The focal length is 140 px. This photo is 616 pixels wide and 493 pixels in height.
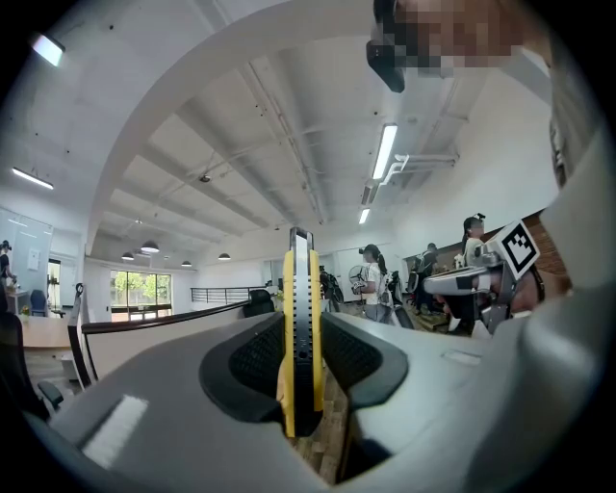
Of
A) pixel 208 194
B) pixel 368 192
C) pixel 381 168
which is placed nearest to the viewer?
pixel 381 168

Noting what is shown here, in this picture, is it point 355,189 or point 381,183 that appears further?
point 355,189

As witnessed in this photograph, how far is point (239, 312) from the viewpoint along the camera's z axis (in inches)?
56.11

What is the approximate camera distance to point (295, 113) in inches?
67.98

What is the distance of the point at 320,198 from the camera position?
422.2 cm

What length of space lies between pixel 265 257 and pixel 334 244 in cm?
286.0

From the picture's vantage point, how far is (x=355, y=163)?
294.0 centimetres

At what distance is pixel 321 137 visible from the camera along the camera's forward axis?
2.272m

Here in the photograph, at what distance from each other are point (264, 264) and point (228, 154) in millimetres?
4209

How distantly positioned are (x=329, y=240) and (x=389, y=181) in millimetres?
3504

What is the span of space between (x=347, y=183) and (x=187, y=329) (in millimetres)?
4235

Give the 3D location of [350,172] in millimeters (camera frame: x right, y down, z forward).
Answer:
(1112, -1783, 3269)

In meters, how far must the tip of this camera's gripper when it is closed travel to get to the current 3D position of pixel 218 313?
1.440

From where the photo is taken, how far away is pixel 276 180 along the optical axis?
3.589m

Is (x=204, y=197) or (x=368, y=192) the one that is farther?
(x=204, y=197)

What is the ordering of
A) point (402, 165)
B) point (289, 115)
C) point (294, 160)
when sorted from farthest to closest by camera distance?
point (294, 160) > point (402, 165) > point (289, 115)

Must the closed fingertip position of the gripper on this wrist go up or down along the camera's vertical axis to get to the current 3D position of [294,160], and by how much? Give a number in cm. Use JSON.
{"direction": "up", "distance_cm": 170.7}

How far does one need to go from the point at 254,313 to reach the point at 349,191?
3996 mm

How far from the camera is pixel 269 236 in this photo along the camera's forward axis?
5.951 m

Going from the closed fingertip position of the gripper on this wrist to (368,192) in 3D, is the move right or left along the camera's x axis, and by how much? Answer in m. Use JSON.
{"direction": "right", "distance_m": 1.380}

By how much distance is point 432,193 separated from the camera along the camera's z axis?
2.860 metres

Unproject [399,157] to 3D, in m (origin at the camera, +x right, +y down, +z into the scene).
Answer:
(1.509, -1.408, 1.877)

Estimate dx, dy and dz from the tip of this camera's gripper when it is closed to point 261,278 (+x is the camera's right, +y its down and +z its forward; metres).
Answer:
(-1.771, 1.285, 5.479)

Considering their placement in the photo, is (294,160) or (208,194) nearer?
(294,160)

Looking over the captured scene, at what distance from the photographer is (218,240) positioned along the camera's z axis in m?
6.108

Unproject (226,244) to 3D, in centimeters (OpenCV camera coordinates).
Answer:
(-351.2, -5.4, 602.1)

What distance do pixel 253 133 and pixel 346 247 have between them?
4872 millimetres
